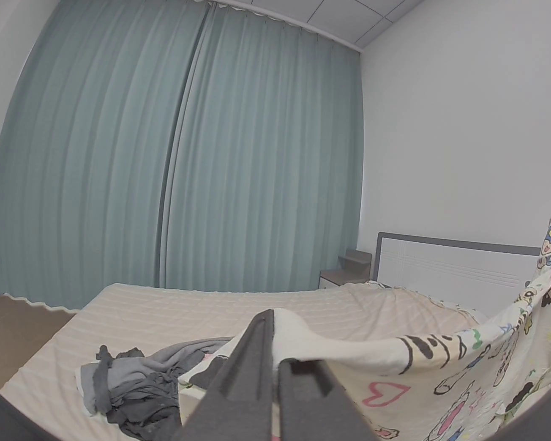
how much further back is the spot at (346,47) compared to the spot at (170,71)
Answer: 0.59 metres
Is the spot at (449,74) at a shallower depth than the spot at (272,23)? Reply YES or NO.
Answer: YES
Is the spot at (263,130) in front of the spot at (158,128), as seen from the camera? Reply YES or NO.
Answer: NO
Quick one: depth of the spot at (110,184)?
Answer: 1.31 metres
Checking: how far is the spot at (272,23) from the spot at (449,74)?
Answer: 1.69 metres
